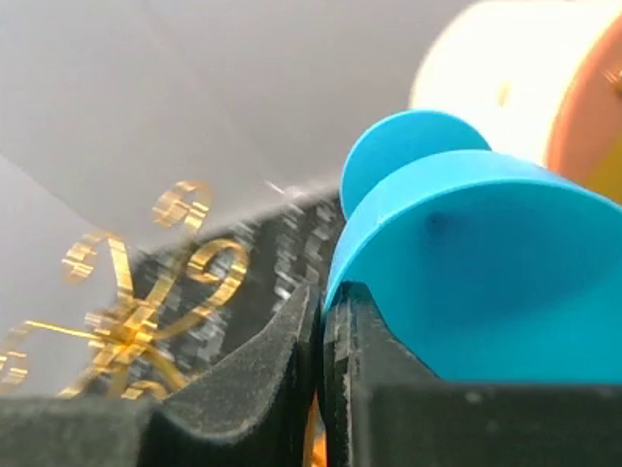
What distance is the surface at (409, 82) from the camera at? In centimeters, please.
The surface at (409, 82) sits about 82.2 centimeters away.
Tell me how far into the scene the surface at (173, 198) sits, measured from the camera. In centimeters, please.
104.6 centimeters.
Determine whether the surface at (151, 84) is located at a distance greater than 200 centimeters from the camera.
no
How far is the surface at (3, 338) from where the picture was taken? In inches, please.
It's 38.4 inches away.
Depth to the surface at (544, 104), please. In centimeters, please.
It's roughly 45.8 centimeters from the lens.
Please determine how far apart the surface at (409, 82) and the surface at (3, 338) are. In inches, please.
28.2 inches or so.
